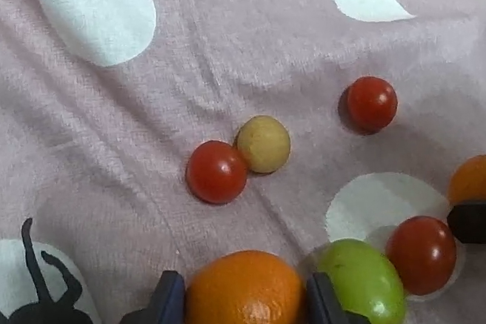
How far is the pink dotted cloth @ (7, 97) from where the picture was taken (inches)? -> 5.3 inches
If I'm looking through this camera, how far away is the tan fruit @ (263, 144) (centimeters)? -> 17.4 centimeters
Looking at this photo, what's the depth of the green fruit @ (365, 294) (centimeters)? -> 11.8 centimeters
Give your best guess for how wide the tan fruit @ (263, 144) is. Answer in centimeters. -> 2.6 centimeters
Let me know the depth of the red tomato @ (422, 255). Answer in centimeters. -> 12.9 centimeters
